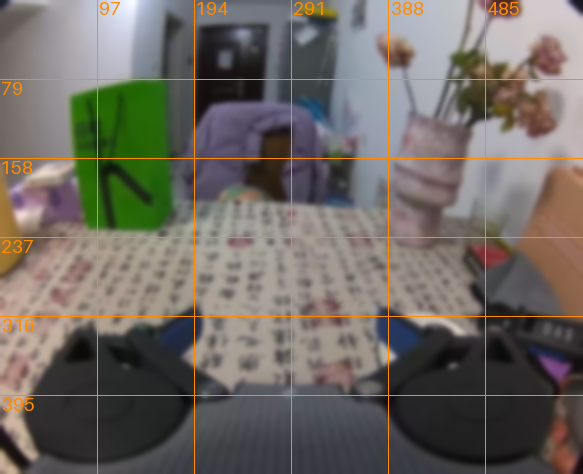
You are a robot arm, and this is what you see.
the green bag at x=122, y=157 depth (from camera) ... 39.3 centimeters
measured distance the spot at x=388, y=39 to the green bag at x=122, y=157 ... 50.8 centimeters
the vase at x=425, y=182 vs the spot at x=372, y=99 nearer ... the vase at x=425, y=182
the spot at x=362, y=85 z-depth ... 173.0 centimeters
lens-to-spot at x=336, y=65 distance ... 239.6 centimeters
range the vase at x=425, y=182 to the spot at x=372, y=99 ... 145.6 centimeters
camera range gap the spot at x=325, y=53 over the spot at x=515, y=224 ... 184.6 centimeters
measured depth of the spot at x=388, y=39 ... 35.3 centimeters
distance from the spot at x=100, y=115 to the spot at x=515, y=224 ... 95.4 centimeters
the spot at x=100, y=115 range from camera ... 34.7 centimeters
